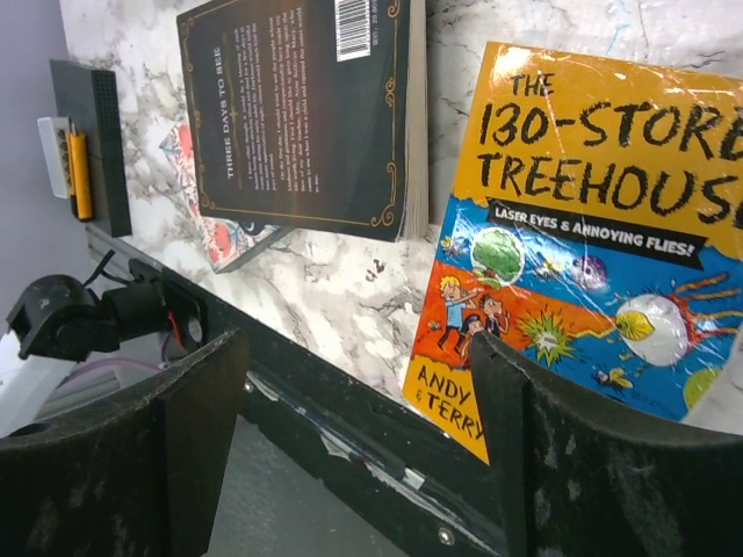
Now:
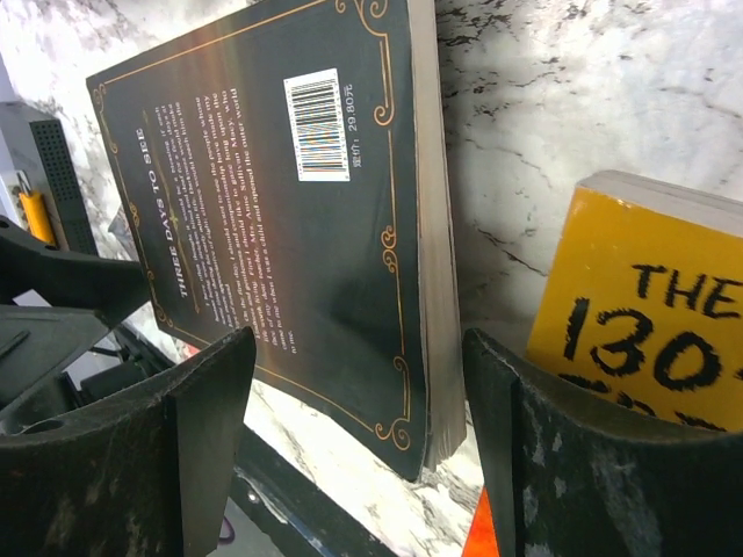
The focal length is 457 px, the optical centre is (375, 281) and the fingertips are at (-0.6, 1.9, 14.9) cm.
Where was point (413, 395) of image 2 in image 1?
[397, 186]
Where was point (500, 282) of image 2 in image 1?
[452, 130]
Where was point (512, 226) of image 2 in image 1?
[460, 92]
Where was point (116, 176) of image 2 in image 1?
[187, 92]
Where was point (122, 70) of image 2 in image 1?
[210, 6]
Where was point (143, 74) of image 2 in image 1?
[228, 7]
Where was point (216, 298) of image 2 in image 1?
[259, 169]
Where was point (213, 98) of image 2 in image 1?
[282, 16]
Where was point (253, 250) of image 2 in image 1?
[296, 119]
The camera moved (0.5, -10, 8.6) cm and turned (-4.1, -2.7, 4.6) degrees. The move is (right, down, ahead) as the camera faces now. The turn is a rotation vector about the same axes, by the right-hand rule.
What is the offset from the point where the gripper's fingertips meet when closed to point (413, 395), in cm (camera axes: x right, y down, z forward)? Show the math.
In image 1: (397, 186)
Lens distortion: small
With the camera's turn undone = (397, 186) rotated by (4.1, 2.7, -4.6) degrees = (410, 149)
Shift in y = 149 − 395 = -246 px
Pixels from centre = 149 − 281 = -132 px
Depth = (focal length × move down − pixels from centre × move ahead) / shift = (457 × (-10) − (-132) × 8.6) / (-246) = (-4570 − (-1135.2)) / (-246) = -3434.8 / (-246) = 14.0 cm
Right of the camera = (x − centre x) × depth / focal length = (413 − 375) × 14.0 / 457 = 1.2 cm
Down from the camera = (y − centre y) × depth / focal length = (395 − 281) × 14.0 / 457 = 3.5 cm
From the fingertips = (right, down, depth) − fingertips = (1.2, 3.5, 14.0) − (-0.6, 1.9, 14.9) = (1.8, 1.6, -0.9) cm
If I closed now, would that point be between the fingertips? yes
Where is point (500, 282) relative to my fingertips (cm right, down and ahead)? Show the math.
In image 1: (452, 130)
Lens distortion: small
With the camera's turn undone = (452, 130) rotated by (4.1, 2.7, -4.6) degrees = (463, 84)
Shift in y = 84 − 282 = -198 px
Pixels from centre = 84 − 281 = -197 px
Depth = (focal length × move down − pixels from centre × move ahead) / shift = (457 × (-10) − (-197) × 8.6) / (-198) = (-4570 − (-1694.2)) / (-198) = -2875.8 / (-198) = 14.5 cm
Right of the camera = (x − centre x) × depth / focal length = (500 − 375) × 14.5 / 457 = 4.0 cm
Down from the camera = (y − centre y) × depth / focal length = (282 − 281) × 14.5 / 457 = 0.0 cm
From the fingertips = (right, down, depth) − fingertips = (4.0, 0.0, 14.5) − (-0.6, 1.9, 14.9) = (4.6, -1.9, -0.4) cm
If I closed now, would that point be between the fingertips? maybe
